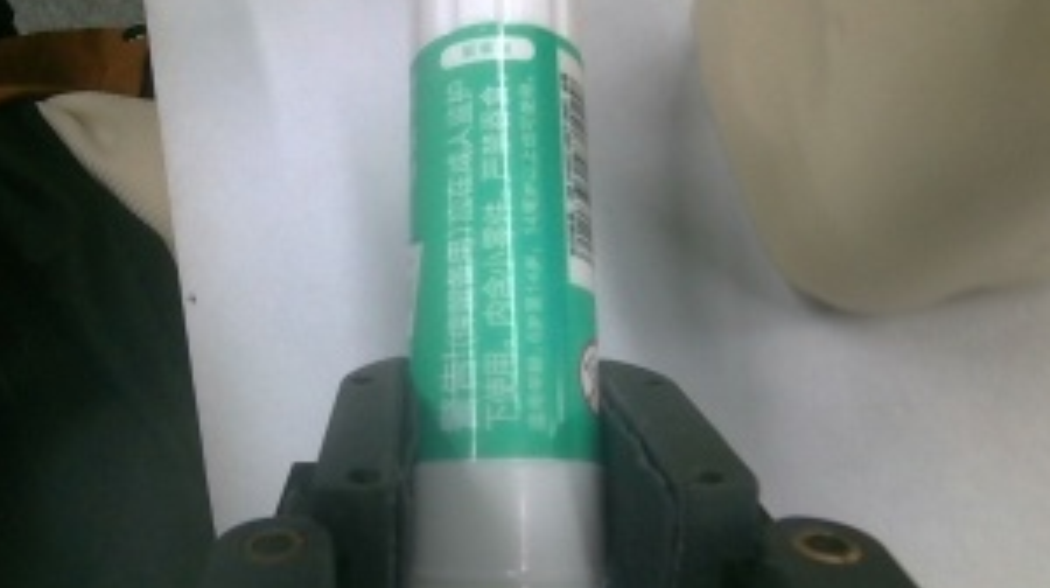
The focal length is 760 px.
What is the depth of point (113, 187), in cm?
28.0
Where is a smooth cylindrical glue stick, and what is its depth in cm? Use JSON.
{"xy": [509, 481], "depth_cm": 7.8}
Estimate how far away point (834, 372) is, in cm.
14.7
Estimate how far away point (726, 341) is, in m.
0.15
